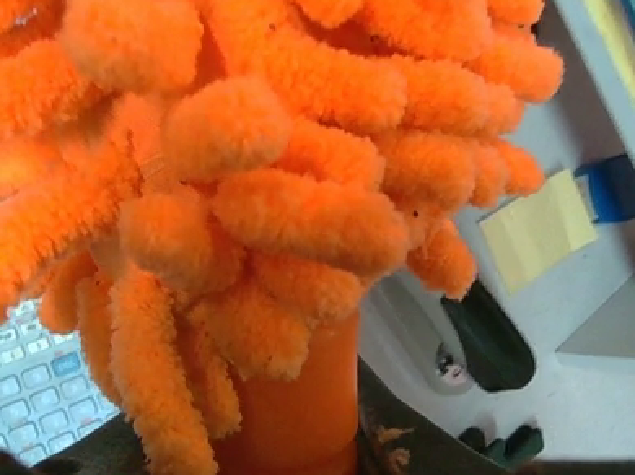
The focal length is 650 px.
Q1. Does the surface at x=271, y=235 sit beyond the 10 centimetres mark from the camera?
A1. no

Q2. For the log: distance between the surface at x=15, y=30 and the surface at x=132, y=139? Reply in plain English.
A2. Close to 1.7 centimetres.

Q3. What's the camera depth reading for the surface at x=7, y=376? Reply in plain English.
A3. It's 26.3 centimetres away.

